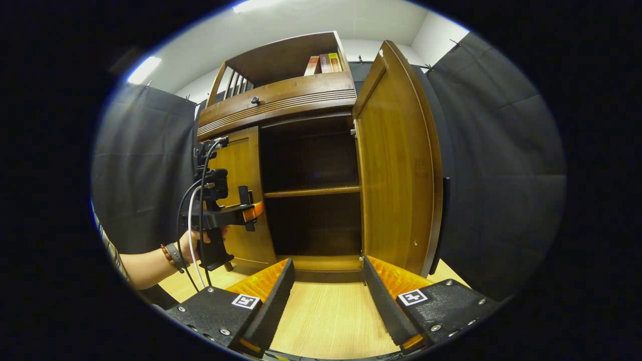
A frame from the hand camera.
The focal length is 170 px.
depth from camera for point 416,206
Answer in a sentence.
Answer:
The z-distance from the camera to point 416,206 is 0.133 m.
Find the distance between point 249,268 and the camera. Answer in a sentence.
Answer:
From the lens, point 249,268 is about 0.581 m away.
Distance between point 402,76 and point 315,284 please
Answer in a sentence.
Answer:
Measured in 3D, the distance from point 402,76 to point 315,284 is 0.652 m.
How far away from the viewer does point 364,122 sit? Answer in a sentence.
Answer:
The camera sees point 364,122 at a depth of 0.299 m.
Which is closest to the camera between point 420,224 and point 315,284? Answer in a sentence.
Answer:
Of point 315,284 and point 420,224, the one nearer the lens is point 420,224.
